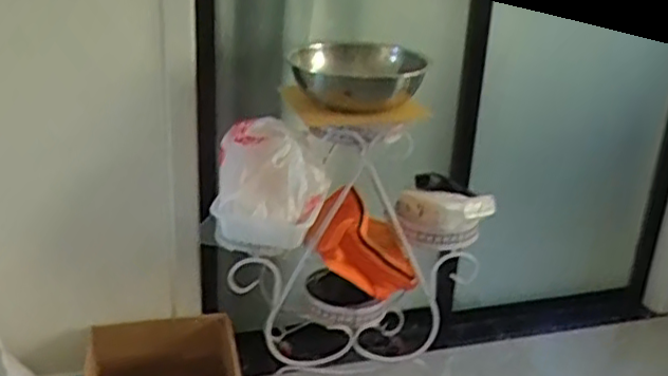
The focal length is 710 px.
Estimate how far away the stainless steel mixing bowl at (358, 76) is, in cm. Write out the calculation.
Opposite edges: (287, 59), (429, 63)
Actual size: about 34.9 cm
Size in the image = sqrt((429 - 287)^2 + (63 - 59)^2) = 142 px
Distance = focal length * actual size / size in the image = 710 * 34.9 / 142 = 174.5 cm
